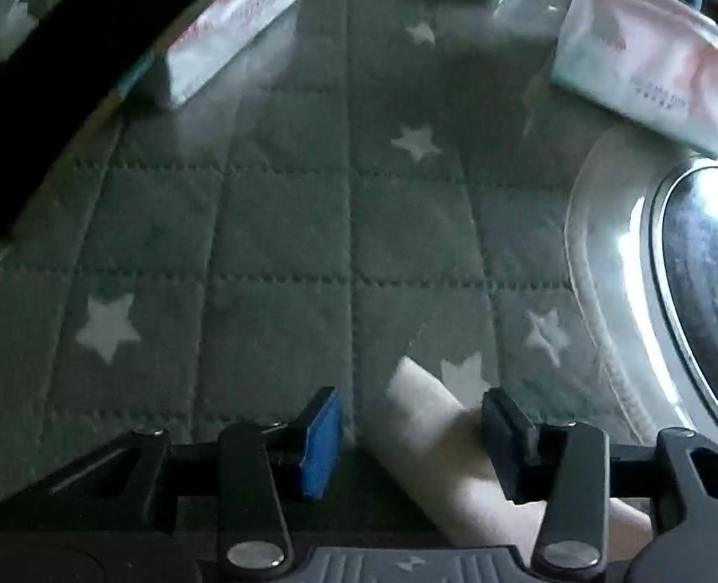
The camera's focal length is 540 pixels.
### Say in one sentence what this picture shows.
A dark gripper is positioned over a grey star-patterned quilted surface, with a pale soft item near its jaws and a few other objects around the edges.

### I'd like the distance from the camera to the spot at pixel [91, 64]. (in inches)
Maybe 8.0 inches.

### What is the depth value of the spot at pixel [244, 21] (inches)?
Around 10.3 inches.

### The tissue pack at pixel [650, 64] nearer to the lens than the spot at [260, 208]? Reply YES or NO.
NO

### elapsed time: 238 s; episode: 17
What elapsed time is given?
238 s

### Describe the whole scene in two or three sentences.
A robot gripper with dark jaws, one showing a blue inner pad, reaches over a grey quilted cover with pale stars. A pale, soft-looking rolled or folded item lies by the right jaw. Printed packages sit near the top, and a shiny, clear rounded object is at the right edge.

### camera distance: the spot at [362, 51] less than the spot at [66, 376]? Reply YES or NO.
NO

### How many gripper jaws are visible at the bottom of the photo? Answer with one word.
Two

